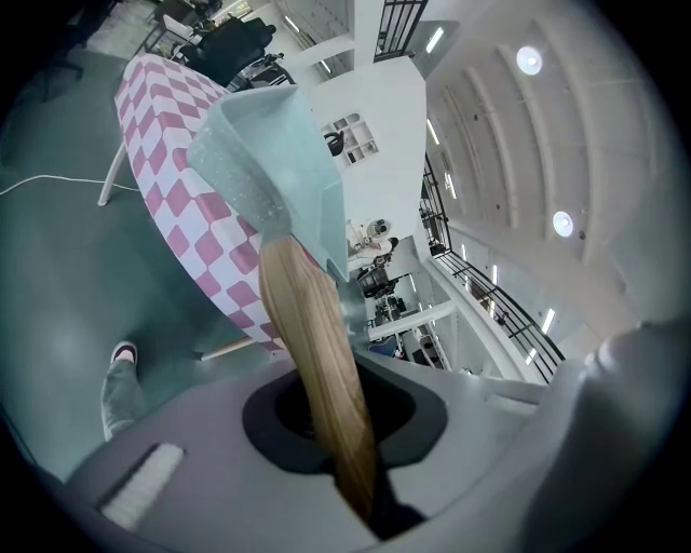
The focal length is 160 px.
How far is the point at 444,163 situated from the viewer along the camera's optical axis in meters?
6.157

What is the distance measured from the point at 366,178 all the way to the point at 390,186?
56.0 centimetres

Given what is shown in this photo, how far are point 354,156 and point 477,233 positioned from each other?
629.7 centimetres

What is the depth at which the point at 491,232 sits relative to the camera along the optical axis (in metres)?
5.184

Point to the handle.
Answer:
[312,347]

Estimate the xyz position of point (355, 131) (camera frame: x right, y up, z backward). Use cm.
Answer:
(28.1, 293.2, -267.8)

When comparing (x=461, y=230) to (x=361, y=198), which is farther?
(x=461, y=230)

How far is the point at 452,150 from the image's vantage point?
5457mm

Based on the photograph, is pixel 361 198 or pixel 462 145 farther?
pixel 462 145

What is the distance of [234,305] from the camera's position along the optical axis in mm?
414

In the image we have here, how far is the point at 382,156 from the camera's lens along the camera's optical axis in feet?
9.703

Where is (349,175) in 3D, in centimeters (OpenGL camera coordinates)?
(15.7, 213.9, -318.2)

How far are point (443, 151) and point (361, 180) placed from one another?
20.833ft

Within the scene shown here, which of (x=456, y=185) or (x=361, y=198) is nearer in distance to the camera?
(x=361, y=198)

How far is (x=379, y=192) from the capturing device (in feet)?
11.070

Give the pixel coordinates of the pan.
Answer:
(269, 162)

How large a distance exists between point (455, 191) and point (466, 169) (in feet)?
5.067

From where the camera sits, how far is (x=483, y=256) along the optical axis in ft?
20.788

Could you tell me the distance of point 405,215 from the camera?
3.644 meters
